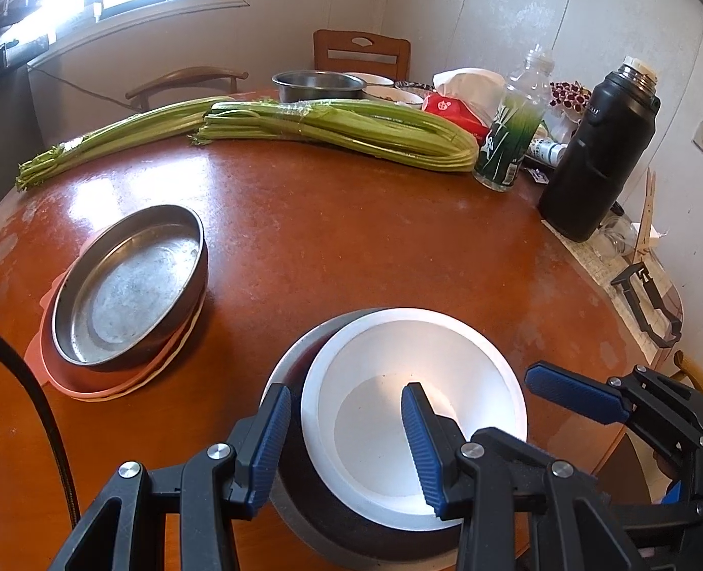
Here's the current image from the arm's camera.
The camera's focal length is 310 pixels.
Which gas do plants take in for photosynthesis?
Carbon dioxide
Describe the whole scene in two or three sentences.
A glossy reddish-brown table fills most of the view, with a white bowl resting in a metal dish near the front and another metal dish on the left. Long bunches of celery lie across the back, near a bottle with a green label and a tall black flask. Chairs and pale walls are visible behind, and a black and blue gripper reaches in from the front.
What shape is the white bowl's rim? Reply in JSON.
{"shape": "round"}
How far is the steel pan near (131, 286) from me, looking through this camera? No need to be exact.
19 cm
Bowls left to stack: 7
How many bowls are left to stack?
7 bowls
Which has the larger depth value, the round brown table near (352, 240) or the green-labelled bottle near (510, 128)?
The green-labelled bottle
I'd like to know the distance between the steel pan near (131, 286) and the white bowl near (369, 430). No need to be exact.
19 cm
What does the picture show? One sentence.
A black gripper with blue pads is held over a white bowl on a reddish-brown table, with metal dishes, celery and bottles around it.
